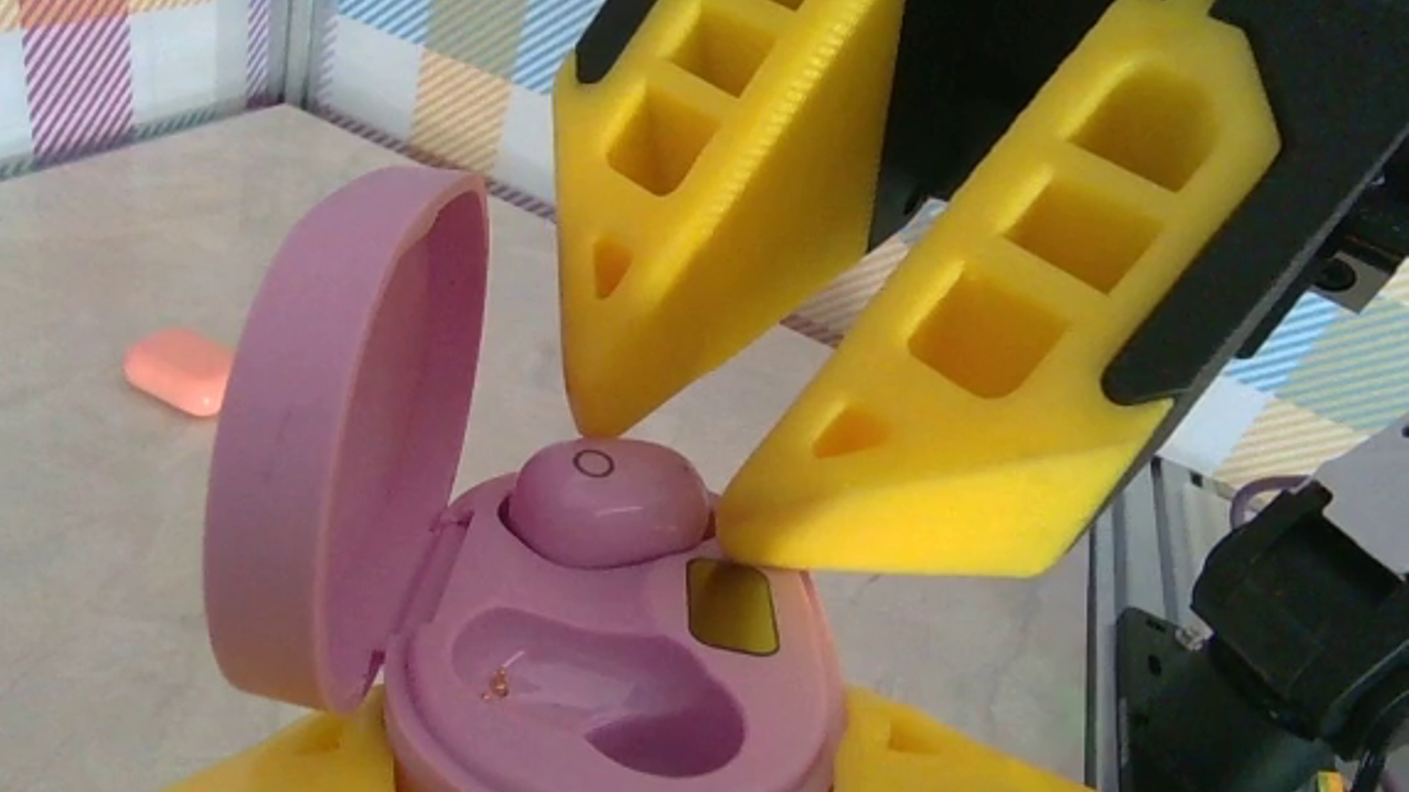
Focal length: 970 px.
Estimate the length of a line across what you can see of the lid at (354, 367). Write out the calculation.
Physical size ≈ 4.1 cm
Edge pixels: (281, 700), (399, 169)
Size in pixels = sqrt((399 - 281)^2 + (700 - 169)^2) = 544 px
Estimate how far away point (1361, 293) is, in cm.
12.9
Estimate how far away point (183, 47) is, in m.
0.754
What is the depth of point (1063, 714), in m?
0.465
